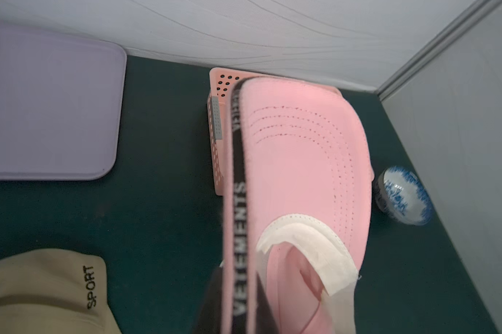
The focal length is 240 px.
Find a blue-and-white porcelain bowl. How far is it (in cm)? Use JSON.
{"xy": [402, 199], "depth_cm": 53.0}
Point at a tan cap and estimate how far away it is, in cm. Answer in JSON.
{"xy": [26, 313], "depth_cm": 22.4}
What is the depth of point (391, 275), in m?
0.453
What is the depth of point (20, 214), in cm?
31.7
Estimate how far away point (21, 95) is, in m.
0.385
